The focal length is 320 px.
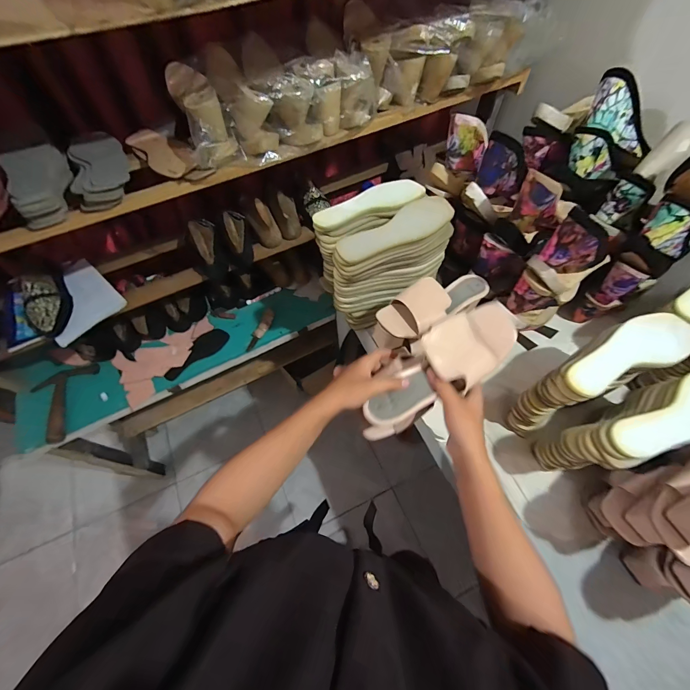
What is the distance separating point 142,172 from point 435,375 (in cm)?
75.8

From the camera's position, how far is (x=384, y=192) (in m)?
0.643

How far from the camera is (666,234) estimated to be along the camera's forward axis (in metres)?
0.563

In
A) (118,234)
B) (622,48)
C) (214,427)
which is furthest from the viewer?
(214,427)

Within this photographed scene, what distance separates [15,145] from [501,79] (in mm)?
1041

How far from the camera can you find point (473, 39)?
0.626 meters

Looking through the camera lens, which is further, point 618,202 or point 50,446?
point 50,446

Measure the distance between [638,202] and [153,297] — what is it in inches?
41.53

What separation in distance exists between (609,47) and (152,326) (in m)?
1.290

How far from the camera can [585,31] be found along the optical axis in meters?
0.683

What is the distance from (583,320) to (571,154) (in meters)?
0.361

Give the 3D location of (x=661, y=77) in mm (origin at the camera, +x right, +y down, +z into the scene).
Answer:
(1060, -896, 1057)

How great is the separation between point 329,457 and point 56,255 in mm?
1309

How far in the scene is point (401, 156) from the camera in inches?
37.76

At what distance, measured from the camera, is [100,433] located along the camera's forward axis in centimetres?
133.1

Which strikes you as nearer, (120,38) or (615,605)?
(615,605)

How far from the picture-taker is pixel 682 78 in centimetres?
101.8

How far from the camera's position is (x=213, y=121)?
0.547 meters

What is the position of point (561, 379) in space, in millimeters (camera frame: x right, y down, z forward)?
(330, 53, 481)

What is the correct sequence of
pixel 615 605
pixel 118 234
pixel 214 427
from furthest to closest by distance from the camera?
1. pixel 214 427
2. pixel 118 234
3. pixel 615 605

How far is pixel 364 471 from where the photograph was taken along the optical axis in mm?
1539

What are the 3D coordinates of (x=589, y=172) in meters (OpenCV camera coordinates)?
(0.499, -0.353, 0.645)

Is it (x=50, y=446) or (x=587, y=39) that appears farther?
(x=50, y=446)
